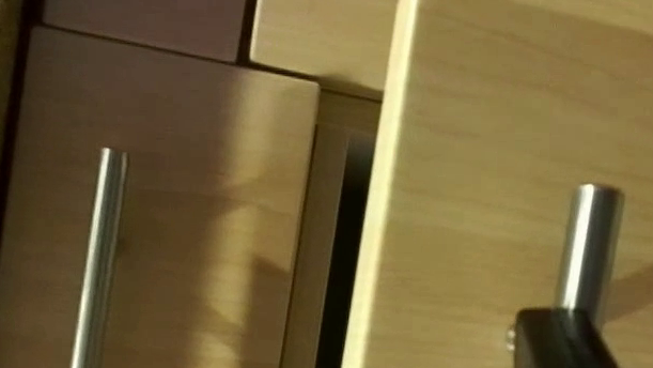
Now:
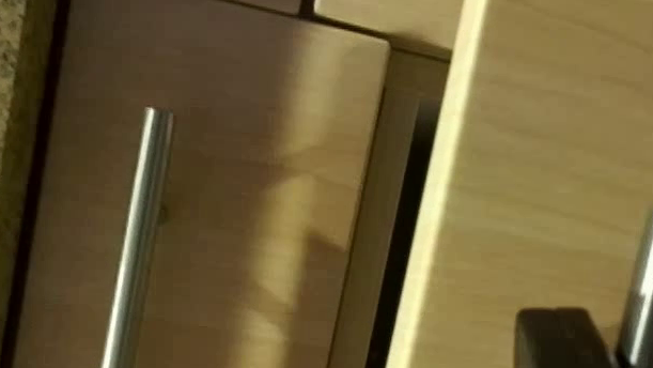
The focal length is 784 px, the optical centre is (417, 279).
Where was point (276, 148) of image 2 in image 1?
[221, 181]
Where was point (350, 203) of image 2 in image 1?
[292, 229]
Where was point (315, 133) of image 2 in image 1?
[256, 167]
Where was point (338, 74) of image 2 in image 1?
[274, 113]
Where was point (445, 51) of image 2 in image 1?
[367, 89]
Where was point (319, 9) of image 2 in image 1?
[254, 56]
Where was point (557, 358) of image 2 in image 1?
on the gripper
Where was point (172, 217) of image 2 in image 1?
[128, 250]
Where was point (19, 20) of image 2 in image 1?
out of view
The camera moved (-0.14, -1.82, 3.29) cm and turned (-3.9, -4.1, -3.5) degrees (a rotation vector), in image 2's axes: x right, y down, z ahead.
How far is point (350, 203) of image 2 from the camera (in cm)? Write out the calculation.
Same point in image 1: (292, 229)
Lens distortion: small
Corrected for the turn = (292, 229) rotated by (3.9, 4.1, 3.5) degrees = (353, 170)
Parallax in y = 170 - 203 = -33 px
Pixels from centre = 170 - 279 = -109 px
Depth = (focal length * move down - pixels from centre * move ahead) / parallax = (784 * (-1.82) - (-109) * 3.29) / (-33) = (-1426.88 - (-358.61)) / (-33) = -1068.27 / (-33) = 32.4 cm
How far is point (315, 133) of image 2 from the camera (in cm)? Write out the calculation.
Same point in image 1: (256, 167)
Lens distortion: small
Corrected for the turn = (256, 167) rotated by (3.9, 4.1, 3.5) degrees = (321, 106)
Parallax in y = 106 - 133 = -27 px
Pixels from centre = 106 - 279 = -173 px
Depth = (focal length * move down - pixels from centre * move ahead) / parallax = (784 * (-1.82) - (-173) * 3.29) / (-27) = (-1426.88 - (-569.17)) / (-27) = -857.71 / (-27) = 31.8 cm
